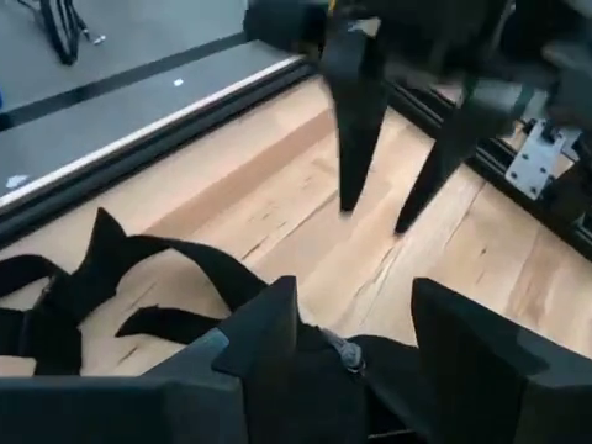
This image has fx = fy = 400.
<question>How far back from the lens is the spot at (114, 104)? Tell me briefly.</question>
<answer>160.8 cm.</answer>
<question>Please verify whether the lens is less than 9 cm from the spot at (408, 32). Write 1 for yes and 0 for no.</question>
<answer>0</answer>
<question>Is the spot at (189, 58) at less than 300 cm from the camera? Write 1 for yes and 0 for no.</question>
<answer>1</answer>
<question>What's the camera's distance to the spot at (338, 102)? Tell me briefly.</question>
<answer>It's 20.3 cm away.</answer>
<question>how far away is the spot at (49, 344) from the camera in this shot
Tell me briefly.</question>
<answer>The depth is 25.5 cm.</answer>
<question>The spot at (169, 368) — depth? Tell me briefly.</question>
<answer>The depth is 6.1 cm.</answer>
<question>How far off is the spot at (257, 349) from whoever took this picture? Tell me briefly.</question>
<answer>Close to 6.6 cm.</answer>
